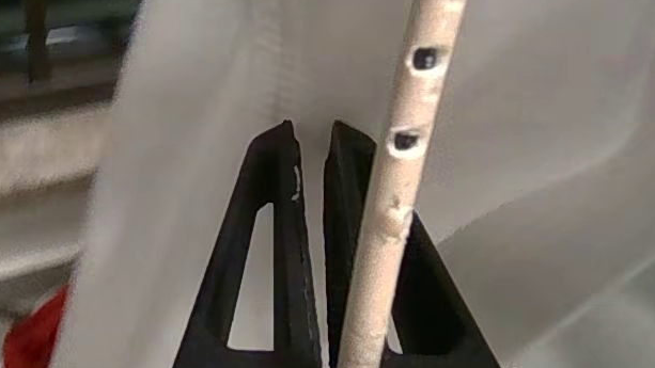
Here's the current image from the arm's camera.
The range from the camera to the surface at (623, 347) is one hundred twenty centimetres.
The depth of the surface at (29, 86) is seventy-seven centimetres.
Seen from the camera, the surface at (21, 169) lies at a depth of seventy-six centimetres.
In this image, the depth of the surface at (11, 57) is roughly seventy-eight centimetres.
In camera coordinates, the surface at (75, 89) has a depth of seventy-nine centimetres.
